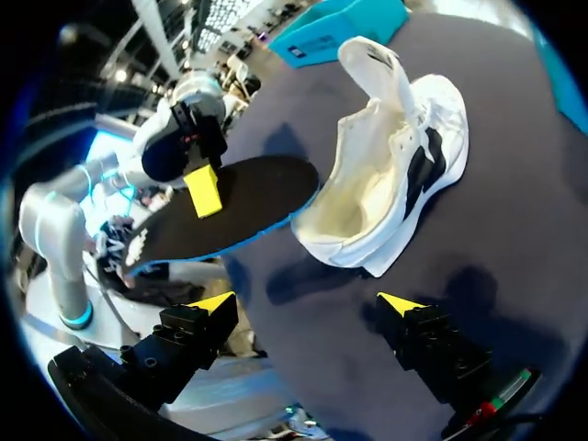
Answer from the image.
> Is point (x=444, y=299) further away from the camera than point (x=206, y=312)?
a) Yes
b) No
a) Yes
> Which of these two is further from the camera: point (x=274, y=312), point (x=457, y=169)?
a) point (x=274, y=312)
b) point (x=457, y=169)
a) point (x=274, y=312)
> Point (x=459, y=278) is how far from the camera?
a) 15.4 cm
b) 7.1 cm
a) 15.4 cm
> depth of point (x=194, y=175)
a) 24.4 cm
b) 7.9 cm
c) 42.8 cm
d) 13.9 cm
d) 13.9 cm
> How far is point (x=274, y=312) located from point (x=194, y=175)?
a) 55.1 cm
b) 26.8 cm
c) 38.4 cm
b) 26.8 cm
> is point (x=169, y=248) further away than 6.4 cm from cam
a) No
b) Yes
b) Yes
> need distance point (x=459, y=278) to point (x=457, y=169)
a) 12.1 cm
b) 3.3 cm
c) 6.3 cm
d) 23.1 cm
a) 12.1 cm
